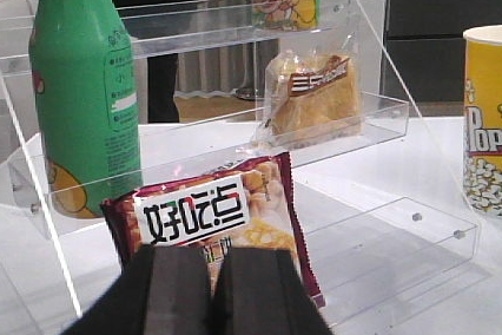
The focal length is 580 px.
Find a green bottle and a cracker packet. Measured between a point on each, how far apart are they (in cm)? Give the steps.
Green bottle: at (83, 77), depth ~ 35.7 cm
Cracker packet: at (212, 224), depth ~ 37.8 cm
Gap across the image ~ 12.3 cm
Depth gap = 37.8 - 35.7 = 2.1 cm
Total distance = sqrt(gap across the image**2 + depth gap**2) = sqrt(12.3**2 + 2.1**2) = 12.5 cm
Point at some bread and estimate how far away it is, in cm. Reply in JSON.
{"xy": [311, 98], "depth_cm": 47.2}
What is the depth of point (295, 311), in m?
0.093
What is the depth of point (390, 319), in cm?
43.8
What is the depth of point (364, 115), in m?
0.514
